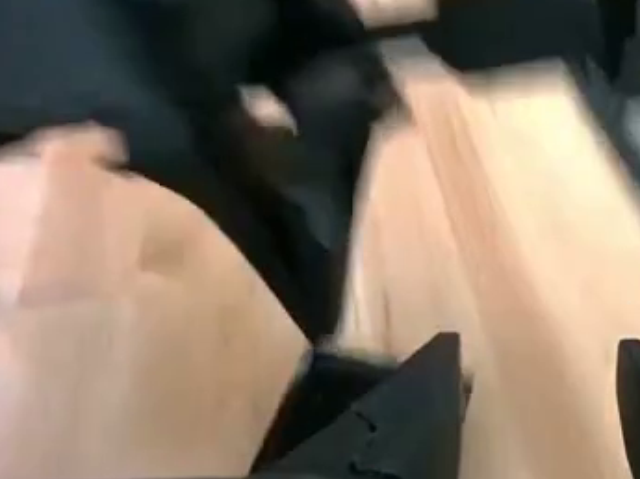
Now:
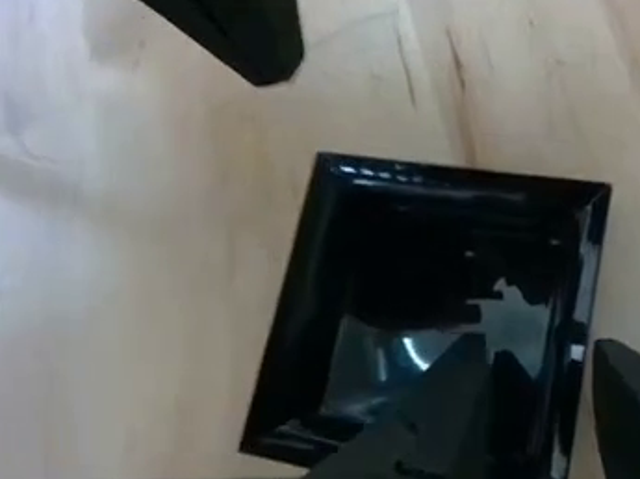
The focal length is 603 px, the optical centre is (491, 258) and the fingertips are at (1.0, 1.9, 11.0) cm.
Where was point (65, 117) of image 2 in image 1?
[108, 301]
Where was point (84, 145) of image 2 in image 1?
[120, 323]
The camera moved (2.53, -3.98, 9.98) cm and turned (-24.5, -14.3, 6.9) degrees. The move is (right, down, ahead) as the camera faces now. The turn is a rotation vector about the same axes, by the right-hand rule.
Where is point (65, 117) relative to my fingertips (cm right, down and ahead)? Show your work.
Same point in image 1: (108, 301)
Lens distortion: small
Corrected for the turn = (108, 301) rotated by (24.5, 14.3, -6.9) degrees = (275, 79)
Disparity in x = 275 − 65 = 210 px
Pixels from centre = 275 − 491 = -216 px
Depth = (focal length × move right − pixels from centre × move ahead) ÷ disparity = (603 × 2.53 − (-216) × 9.98) ÷ 210 = (1525.59 − (-2155.68)) ÷ 210 = 3681.27 ÷ 210 = 17.5 cm
Right of the camera ≈ -12.5 cm
Down from the camera ≈ -4.2 cm
Offset = (right, down, depth) − fingertips = (-12.5, -4.2, 17.5) − (1.0, 1.9, 11.0) = (-13.5, -6.1, 6.5) cm
If I closed now, would that point be between the fingertips? no
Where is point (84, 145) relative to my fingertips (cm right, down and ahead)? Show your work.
Same point in image 1: (120, 323)
Lens distortion: small
Corrected for the turn = (120, 323) rotated by (24.5, 14.3, -6.9) degrees = (291, 98)
Disparity in x = 291 − 84 = 207 px
Pixels from centre = 291 − 491 = -200 px
Depth = (focal length × move right − pixels from centre × move ahead) ÷ disparity = (603 × 2.53 − (-200) × 9.98) ÷ 207 = (1525.59 − (-1996)) ÷ 207 = 3521.59 ÷ 207 = 17.0 cm
Right of the camera ≈ -11.6 cm
Down from the camera ≈ -3.2 cm
Offset = (right, down, depth) − fingertips = (-11.6, -3.2, 17.0) − (1.0, 1.9, 11.0) = (-12.6, -5.1, 6.0) cm
If I closed now, would that point be between the fingertips? no
